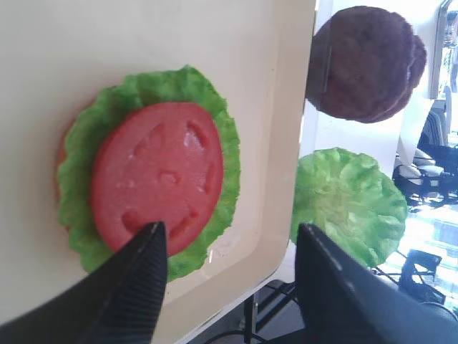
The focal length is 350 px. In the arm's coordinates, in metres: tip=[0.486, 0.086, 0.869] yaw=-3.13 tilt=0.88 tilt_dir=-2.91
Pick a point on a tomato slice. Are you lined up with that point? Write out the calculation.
Tomato slice: at (157, 175)
Going straight down, the gripper lands at: (131, 201)
Error right in the image ≈ 0.016 m
Error up in the image ≈ 0.009 m
Image right, in the arm's axes = (cos(yaw), sin(yaw)) = (cos(-3.13), sin(-3.13)) = (-1.000, -0.012)
Image up, in the arm's axes = (-sin(yaw), cos(yaw)) = (0.012, -1.000)
Move = error right · image right + error up · image up = 0.016 · (-1.000, -0.012) + 0.009 · (0.012, -1.000) = (-0.016, -0.009) m
Target = tip + move = (0.486, 0.086) + (-0.016, -0.009) = (0.470, 0.077) m
Length of the move = √((-0.016)² + (-0.009)²) = 0.018 m
Lined up (within 0.02 m)? 0.018 < 0.02, so yes
